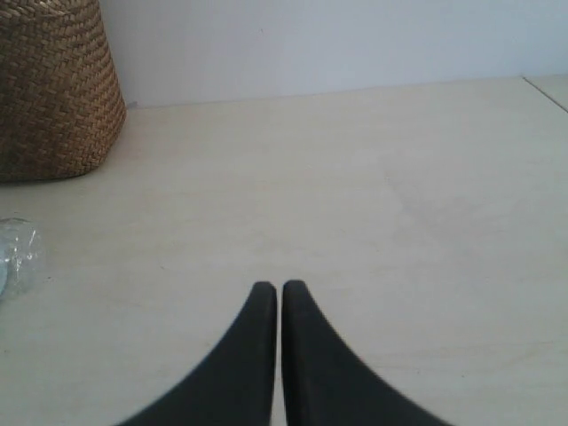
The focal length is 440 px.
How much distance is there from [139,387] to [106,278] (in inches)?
4.69

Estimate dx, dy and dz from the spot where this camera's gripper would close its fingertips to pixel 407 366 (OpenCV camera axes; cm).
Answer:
(8.3, 8.1, 16.9)

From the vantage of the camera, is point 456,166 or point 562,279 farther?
point 456,166

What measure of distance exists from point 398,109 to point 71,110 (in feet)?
1.36

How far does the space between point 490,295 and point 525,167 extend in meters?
0.20

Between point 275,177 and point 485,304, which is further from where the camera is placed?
point 275,177

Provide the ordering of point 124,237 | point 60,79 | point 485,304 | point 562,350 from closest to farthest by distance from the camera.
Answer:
point 562,350 → point 485,304 → point 124,237 → point 60,79

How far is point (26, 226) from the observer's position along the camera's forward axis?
45.3 cm

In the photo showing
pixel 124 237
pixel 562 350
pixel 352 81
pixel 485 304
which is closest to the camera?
pixel 562 350

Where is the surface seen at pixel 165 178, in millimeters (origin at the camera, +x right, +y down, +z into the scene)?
(-137, -19, 510)

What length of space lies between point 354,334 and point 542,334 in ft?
0.42

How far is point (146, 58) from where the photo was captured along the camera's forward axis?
0.63m

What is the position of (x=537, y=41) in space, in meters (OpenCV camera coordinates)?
(0.370, -0.223, 0.642)

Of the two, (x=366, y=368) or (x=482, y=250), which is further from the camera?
(x=482, y=250)

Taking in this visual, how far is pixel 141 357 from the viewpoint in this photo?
312 millimetres

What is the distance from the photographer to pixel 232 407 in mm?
62

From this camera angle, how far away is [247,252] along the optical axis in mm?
393

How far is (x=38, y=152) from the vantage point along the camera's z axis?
1.599 ft

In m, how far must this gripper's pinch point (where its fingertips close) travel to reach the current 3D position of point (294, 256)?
0.27

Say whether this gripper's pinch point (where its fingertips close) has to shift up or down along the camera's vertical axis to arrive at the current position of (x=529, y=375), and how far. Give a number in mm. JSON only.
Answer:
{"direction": "down", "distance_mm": 82}

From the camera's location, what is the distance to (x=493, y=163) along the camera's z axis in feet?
1.58

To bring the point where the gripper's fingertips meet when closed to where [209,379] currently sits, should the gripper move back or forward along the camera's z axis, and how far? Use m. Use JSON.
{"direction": "back", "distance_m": 0.050}

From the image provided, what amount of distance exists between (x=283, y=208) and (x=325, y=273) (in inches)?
4.01

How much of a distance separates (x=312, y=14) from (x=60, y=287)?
462 millimetres

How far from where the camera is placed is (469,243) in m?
0.38

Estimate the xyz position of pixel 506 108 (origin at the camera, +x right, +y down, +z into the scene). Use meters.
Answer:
(0.298, -0.115, 0.589)

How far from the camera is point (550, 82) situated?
25.57 inches
